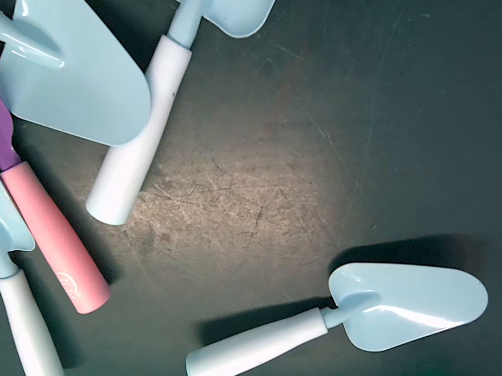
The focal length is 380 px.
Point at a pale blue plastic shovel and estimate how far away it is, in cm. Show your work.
Position in the image: (399, 302)
Edge pixels: (235, 335), (481, 282)
Size in pixels = √((481 − 235)² + (335 − 282)²) = 252 px
Real size ≈ 15.9 cm
Distance from the camera = focal length × real size ÷ size in pixels = 380 × 15.9 ÷ 252 = 24.0 cm
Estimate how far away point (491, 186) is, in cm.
22.4
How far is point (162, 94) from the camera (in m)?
0.20
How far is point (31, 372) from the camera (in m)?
0.29
